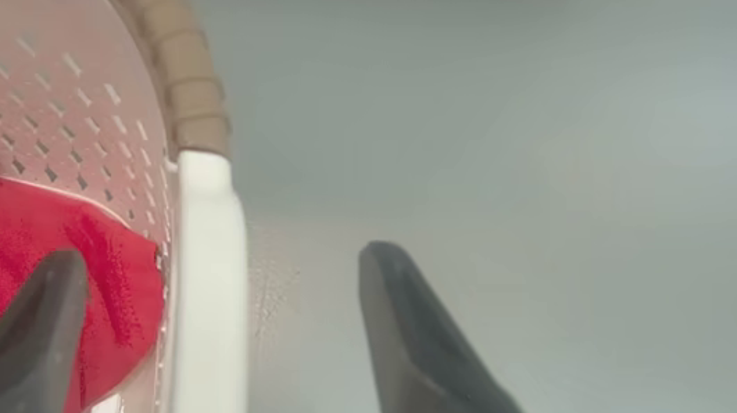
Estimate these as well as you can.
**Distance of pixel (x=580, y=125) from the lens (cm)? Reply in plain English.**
Estimated at 27 cm.

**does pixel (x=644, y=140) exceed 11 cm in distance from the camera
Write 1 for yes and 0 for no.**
1

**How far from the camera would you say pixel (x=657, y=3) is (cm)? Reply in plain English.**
Its depth is about 28 cm.

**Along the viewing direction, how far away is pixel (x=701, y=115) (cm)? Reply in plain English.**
It's about 27 cm away.

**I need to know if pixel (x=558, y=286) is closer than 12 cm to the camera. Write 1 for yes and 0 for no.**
0

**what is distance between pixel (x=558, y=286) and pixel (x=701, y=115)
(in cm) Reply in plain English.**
The distance is about 8 cm.

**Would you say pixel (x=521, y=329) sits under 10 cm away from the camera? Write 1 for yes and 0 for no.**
0

